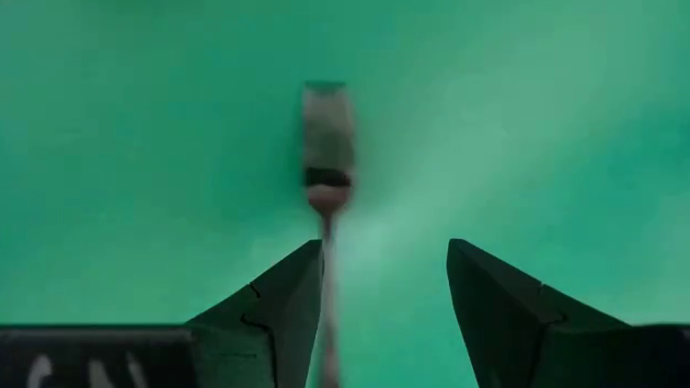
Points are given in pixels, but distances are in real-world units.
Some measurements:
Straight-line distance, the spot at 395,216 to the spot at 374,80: 76mm.
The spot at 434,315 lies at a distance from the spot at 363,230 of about 70mm.
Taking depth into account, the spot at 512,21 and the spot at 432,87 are 60mm apart.
